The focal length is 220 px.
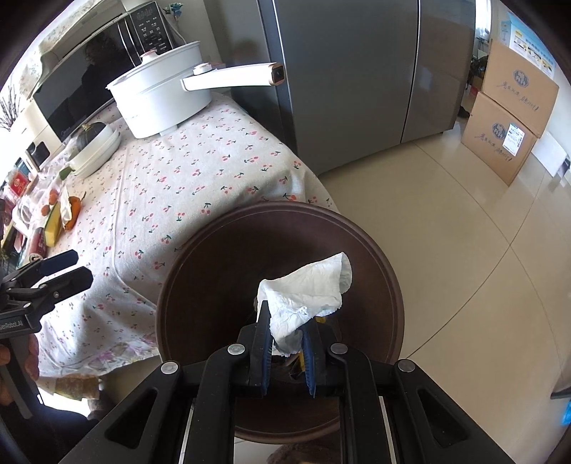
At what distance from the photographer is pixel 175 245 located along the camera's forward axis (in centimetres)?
22.8

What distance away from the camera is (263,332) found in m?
0.089

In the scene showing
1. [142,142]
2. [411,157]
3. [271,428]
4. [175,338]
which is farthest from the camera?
[411,157]

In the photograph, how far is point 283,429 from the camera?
0.498 ft

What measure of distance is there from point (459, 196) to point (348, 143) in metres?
0.431

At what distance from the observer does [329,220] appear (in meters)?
0.237

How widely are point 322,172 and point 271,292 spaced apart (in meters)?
0.551

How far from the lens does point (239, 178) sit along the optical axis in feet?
0.793

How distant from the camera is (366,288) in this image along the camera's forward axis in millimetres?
235

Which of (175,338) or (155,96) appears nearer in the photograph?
(175,338)

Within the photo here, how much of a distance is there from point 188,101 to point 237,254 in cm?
34.6

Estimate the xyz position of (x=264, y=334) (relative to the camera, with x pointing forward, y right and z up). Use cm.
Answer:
(8.7, -0.9, -3.5)

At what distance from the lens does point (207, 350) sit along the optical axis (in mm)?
262

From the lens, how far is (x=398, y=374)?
0.060 m

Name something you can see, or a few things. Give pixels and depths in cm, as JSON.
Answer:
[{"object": "brown trash bin", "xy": [389, 282], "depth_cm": 19.4}, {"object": "crumpled white tissue", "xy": [307, 289], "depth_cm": 10.9}]

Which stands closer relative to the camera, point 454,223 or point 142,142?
point 142,142

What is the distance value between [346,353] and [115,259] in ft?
0.882

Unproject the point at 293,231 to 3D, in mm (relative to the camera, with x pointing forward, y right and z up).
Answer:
(277, 8, 25)
